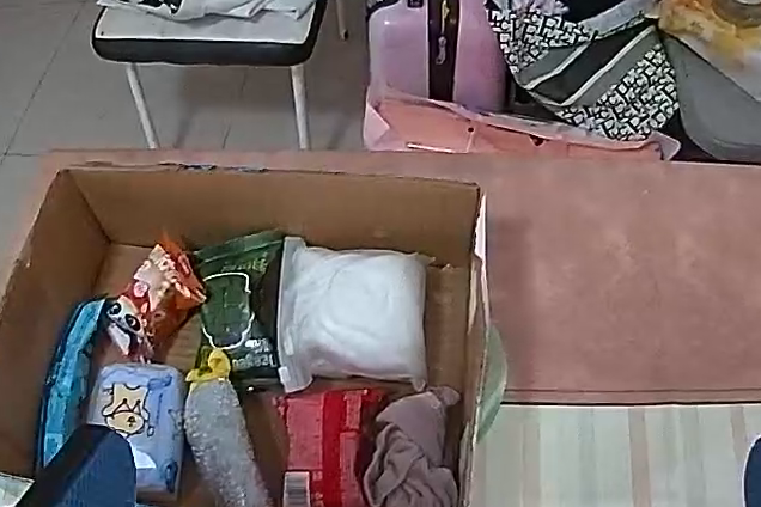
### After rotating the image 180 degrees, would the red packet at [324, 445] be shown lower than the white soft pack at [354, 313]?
No.

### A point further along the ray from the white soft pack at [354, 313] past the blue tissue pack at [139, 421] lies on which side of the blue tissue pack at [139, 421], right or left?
Left.

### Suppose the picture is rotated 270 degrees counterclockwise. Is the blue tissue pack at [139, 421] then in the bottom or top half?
Top.

